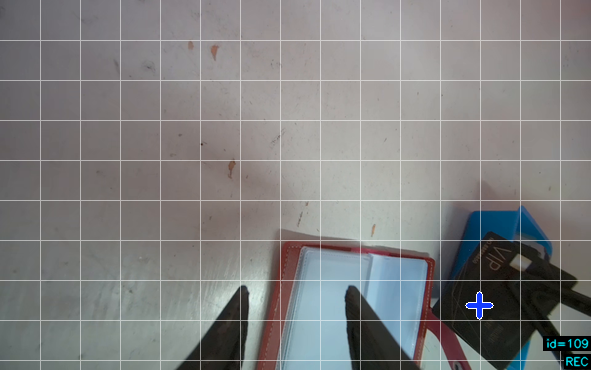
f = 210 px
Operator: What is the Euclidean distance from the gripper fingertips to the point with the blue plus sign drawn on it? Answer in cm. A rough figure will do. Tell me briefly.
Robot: The gap is 18 centimeters.
